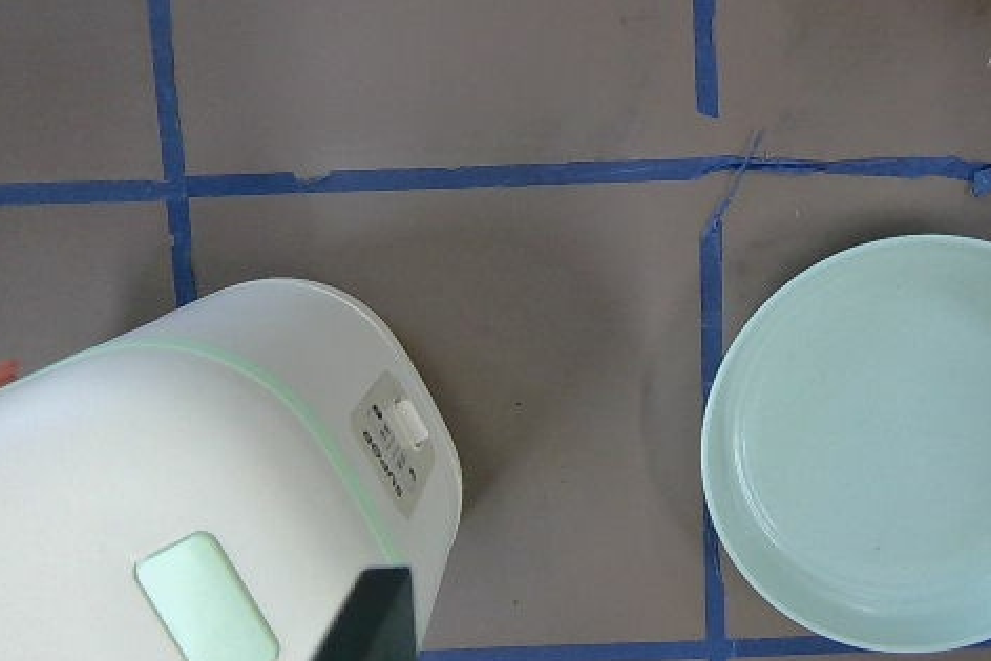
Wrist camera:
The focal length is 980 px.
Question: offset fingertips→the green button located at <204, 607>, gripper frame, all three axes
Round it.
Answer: 0.14 m left, then 0.07 m down, then 0.12 m forward

